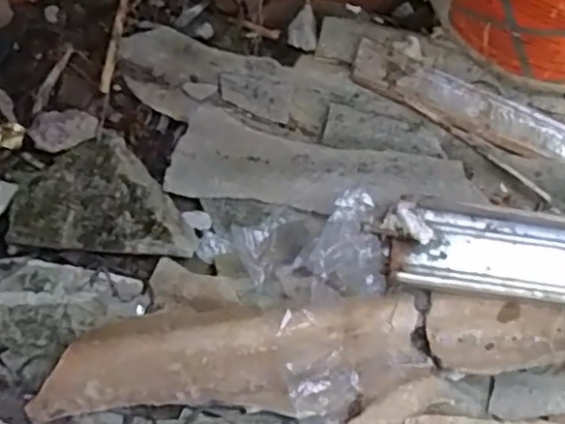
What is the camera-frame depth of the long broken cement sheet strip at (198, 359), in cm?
52.2
